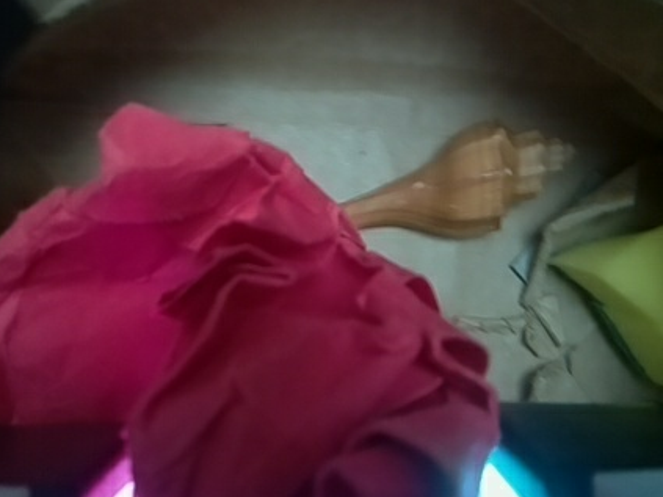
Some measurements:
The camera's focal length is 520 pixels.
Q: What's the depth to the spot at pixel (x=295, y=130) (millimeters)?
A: That's 171 millimeters.
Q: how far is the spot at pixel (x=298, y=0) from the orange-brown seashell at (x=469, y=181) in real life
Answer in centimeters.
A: Approximately 8.0 centimeters.
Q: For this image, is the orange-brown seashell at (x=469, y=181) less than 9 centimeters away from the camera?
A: no
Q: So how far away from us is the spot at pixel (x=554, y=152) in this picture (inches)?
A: The camera is 6.8 inches from the spot at pixel (x=554, y=152).
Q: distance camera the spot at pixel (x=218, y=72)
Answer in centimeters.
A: Close to 16.6 centimeters.
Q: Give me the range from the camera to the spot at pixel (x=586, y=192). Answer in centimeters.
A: I'd say 18.4 centimeters.
